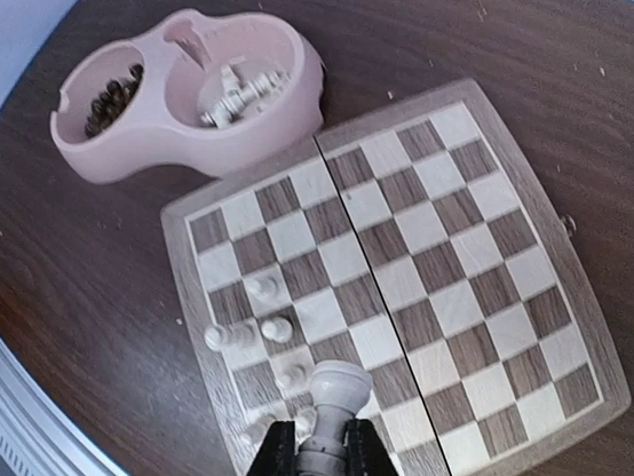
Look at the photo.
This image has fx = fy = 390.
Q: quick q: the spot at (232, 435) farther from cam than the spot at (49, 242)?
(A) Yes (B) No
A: B
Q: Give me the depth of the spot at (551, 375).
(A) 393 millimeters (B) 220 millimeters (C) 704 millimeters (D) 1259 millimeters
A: B
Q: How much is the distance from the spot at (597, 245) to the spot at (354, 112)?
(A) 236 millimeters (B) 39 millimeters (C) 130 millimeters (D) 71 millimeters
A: A
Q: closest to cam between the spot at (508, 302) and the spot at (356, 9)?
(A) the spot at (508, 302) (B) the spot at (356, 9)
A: A
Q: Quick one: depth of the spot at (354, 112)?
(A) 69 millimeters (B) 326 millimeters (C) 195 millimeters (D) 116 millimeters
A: B
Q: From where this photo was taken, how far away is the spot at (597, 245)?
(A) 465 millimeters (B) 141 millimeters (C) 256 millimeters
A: C
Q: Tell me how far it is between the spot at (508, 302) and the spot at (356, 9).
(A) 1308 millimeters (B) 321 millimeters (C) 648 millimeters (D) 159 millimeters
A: B
